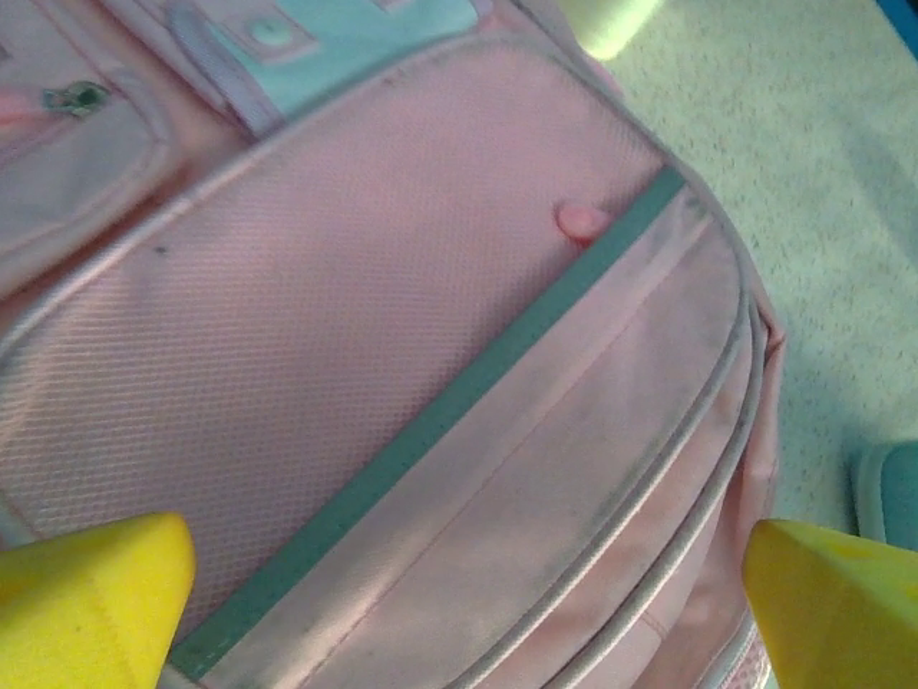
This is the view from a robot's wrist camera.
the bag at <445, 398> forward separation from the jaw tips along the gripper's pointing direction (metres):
0.062
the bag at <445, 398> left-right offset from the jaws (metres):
0.006 to the left
